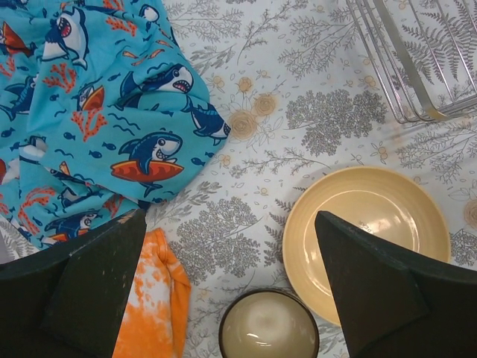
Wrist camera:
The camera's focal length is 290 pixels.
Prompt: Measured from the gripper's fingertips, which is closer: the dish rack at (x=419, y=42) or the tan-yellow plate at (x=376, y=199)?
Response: The tan-yellow plate

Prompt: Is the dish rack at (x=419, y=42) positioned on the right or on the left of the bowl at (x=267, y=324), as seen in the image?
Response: Right

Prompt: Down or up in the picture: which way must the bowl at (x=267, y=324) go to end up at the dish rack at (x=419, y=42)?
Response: Up

